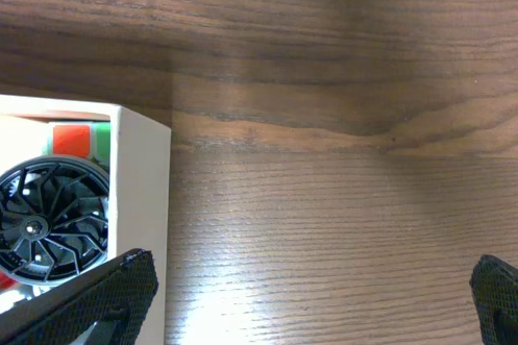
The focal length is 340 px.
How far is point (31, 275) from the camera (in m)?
0.13
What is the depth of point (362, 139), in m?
0.25
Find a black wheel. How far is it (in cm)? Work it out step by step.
Location: (45, 203)
Opposite edges: (42, 283), (45, 156)
Size in the image = √((45 − 42)² + (283 − 156)²) = 127 px
True size ≈ 5.0 cm
Distance = focal length × true size ÷ size in the image = 340 × 5.0 ÷ 127 = 13.4 cm
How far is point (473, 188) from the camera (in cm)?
26.6
